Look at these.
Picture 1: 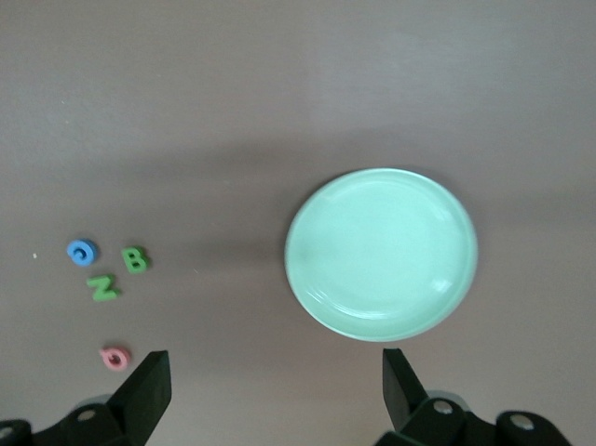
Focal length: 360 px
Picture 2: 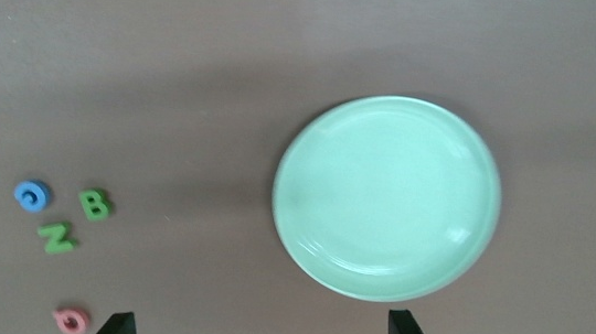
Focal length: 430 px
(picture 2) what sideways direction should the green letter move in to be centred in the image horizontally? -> right
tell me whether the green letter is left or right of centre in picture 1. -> left
